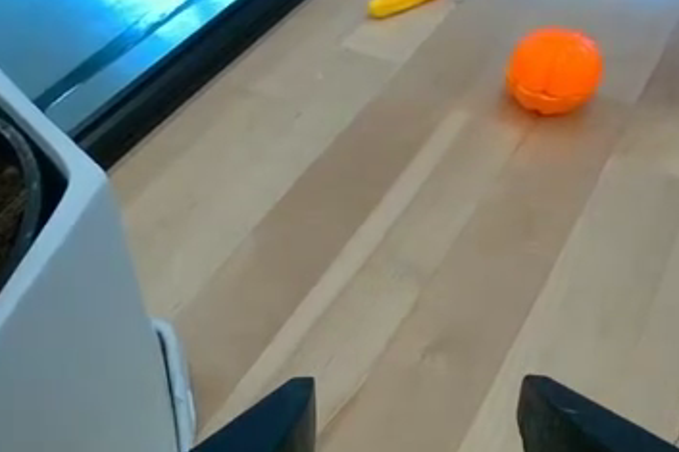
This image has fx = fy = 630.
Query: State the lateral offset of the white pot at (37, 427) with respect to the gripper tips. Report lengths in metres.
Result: 0.08m to the left.
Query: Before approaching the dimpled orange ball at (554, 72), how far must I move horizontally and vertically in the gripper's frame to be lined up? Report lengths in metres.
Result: 0.10m to the right / 0.06m up.
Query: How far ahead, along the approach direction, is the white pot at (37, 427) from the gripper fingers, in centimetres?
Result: 3cm.
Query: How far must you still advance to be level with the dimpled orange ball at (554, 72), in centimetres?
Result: 27cm.
